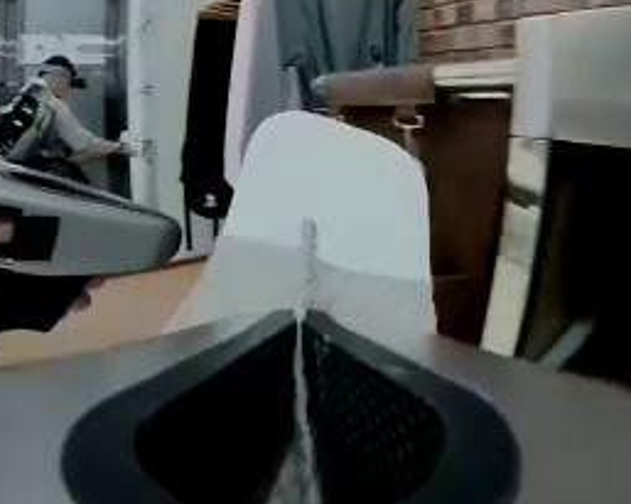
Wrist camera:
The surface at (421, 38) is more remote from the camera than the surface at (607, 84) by 659 mm.
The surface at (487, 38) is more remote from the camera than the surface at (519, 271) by 428 mm.
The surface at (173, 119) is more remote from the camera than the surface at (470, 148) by 1624 mm.
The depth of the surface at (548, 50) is 185 mm.
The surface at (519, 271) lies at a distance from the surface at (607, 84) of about 136 mm.
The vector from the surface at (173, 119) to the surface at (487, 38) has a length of 1739 mm.
